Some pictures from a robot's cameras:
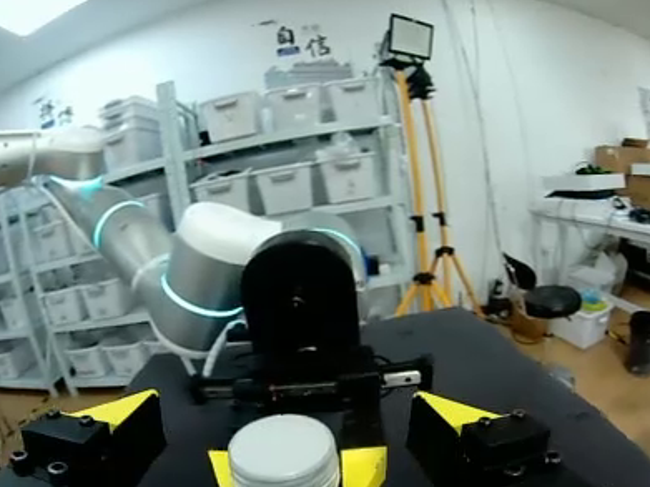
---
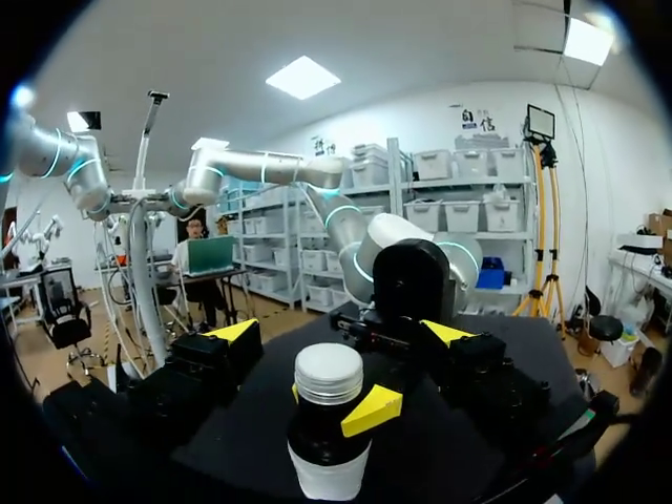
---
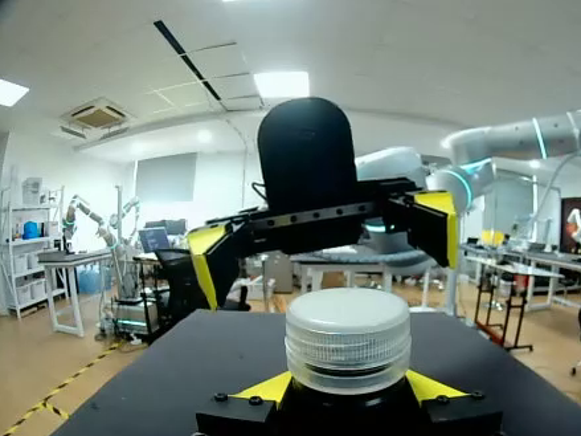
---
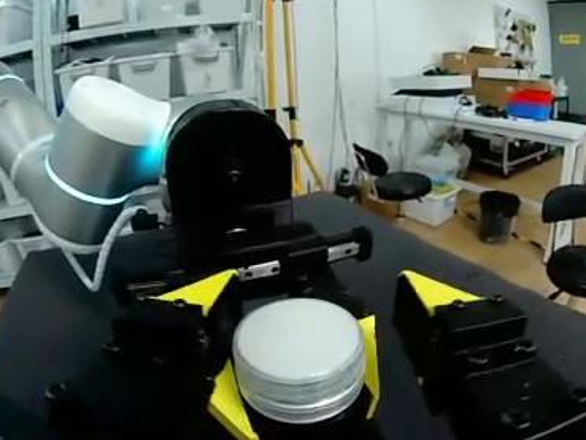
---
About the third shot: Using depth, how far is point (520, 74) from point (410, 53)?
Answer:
1.07 meters
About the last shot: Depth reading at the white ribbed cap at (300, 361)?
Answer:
0.09 meters
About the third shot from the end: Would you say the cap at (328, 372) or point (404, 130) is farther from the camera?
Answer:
point (404, 130)
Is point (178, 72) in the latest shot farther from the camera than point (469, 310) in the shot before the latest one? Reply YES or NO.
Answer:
NO
